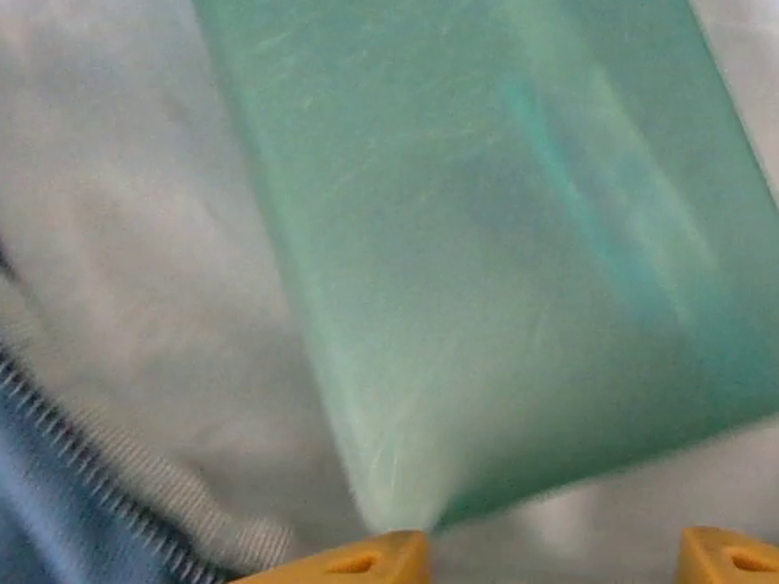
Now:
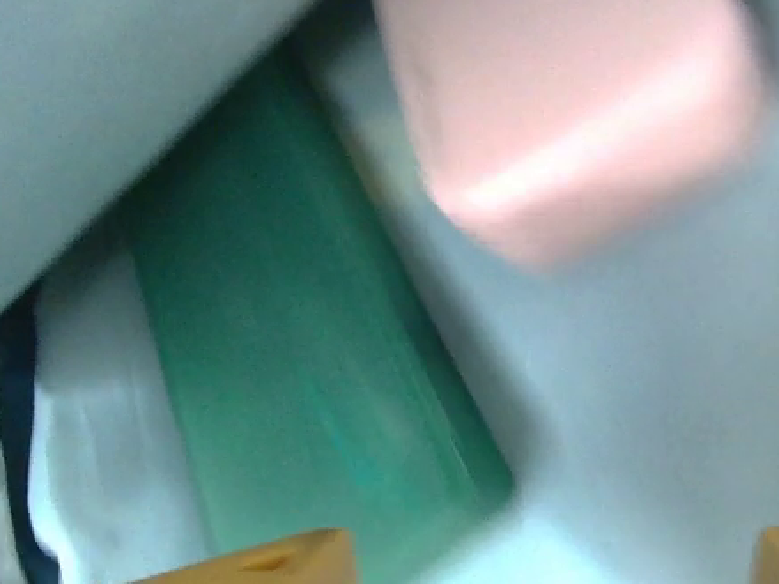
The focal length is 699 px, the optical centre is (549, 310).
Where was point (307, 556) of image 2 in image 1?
on the gripper
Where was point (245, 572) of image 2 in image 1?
on the gripper
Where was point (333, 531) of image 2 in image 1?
on the gripper
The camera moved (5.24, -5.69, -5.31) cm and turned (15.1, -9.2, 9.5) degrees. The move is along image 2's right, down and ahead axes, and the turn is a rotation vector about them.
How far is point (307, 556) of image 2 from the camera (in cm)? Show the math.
Match in image 1: it moves with the camera, so can't triangulate
Depth by eye ≈ 8.1 cm
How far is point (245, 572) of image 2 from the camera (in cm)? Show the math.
Match in image 1: it moves with the camera, so can't triangulate
Depth by eye ≈ 7.7 cm
